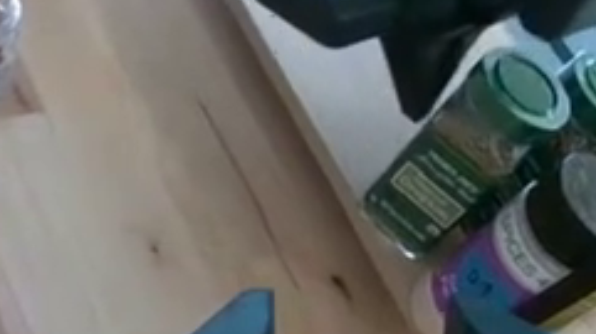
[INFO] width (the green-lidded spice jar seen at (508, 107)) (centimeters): 4
